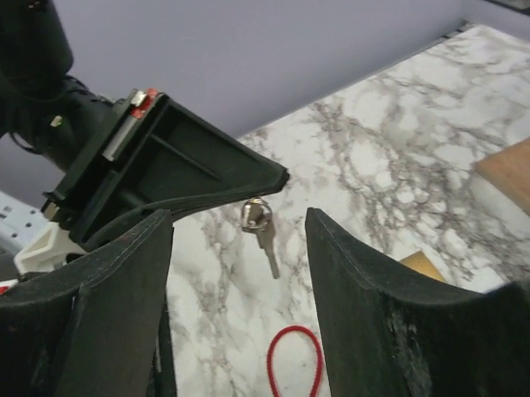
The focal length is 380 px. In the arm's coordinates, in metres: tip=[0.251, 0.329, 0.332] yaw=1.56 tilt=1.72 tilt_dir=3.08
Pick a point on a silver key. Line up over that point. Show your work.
Silver key: pixel (256, 213)
Spot straight below the gripper: below the image
Offset right in the image: about -0.007 m
Offset up in the image: about 0.046 m
Image right, in the arm's axes = (cos(yaw), sin(yaw)) = (cos(1.56), sin(1.56)) = (0.011, 1.000)
Image up, in the arm's axes = (-sin(yaw), cos(yaw)) = (-1.000, 0.011)
Move = offset right * image right + offset up * image up = -0.007 * (0.011, 1.000) + 0.046 * (-1.000, 0.011) = (-0.046, -0.006) m
Target = tip + move = (0.251, 0.329) + (-0.046, -0.006) = (0.205, 0.323) m
Length of the move = sqrt((-0.046)^2 + (-0.006)^2) = 0.046 m
Lined up before moving (within 0.02 m)? 0.046 >= 0.02, so no
